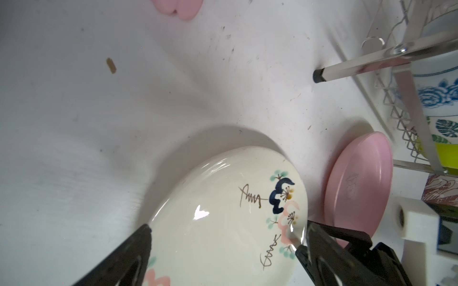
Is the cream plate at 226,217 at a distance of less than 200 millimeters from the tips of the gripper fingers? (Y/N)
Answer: Y
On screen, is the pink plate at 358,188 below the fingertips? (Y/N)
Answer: N.
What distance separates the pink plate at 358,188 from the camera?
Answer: Somewhere near 310 millimeters.
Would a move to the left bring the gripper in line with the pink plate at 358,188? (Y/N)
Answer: N
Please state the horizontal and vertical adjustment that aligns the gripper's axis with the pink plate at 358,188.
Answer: It's 255 millimeters right and 130 millimeters down.
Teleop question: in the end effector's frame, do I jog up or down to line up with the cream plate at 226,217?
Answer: It's down in the gripper's frame.
